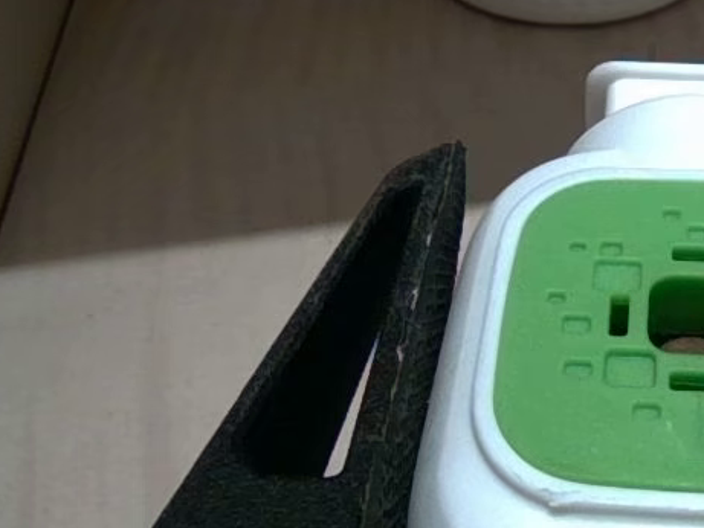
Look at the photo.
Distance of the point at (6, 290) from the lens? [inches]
9.0
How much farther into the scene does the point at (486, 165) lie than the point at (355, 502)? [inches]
5.7
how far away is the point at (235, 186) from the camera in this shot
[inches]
9.4
